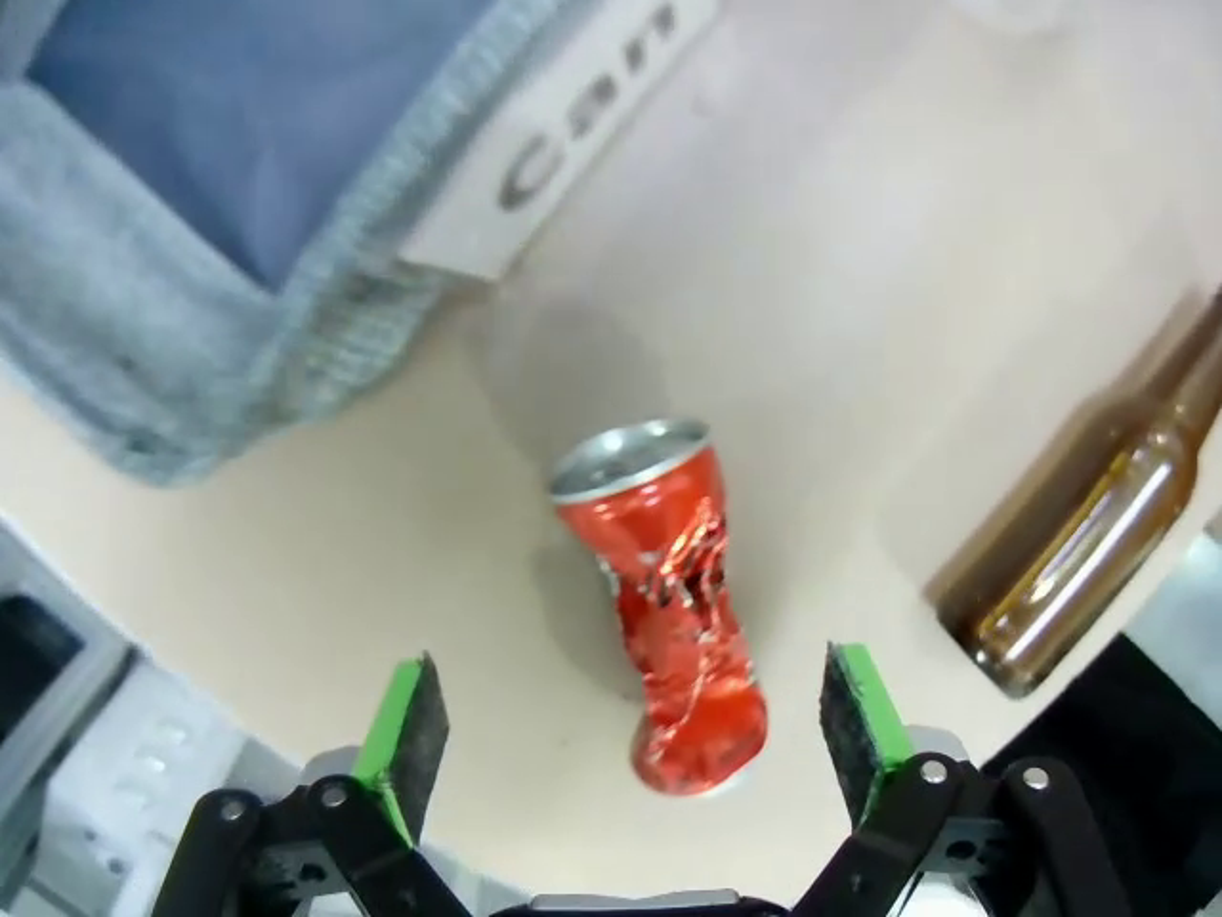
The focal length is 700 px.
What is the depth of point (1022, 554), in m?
0.228
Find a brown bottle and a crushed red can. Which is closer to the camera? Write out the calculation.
Brown bottle: pixel (1072, 545), depth ~ 21.2 cm
Crushed red can: pixel (638, 491), depth ~ 18.3 cm
Comparison: 18.3 < 21.2
Closer: crushed red can
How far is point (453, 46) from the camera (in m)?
0.176
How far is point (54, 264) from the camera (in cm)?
17.0
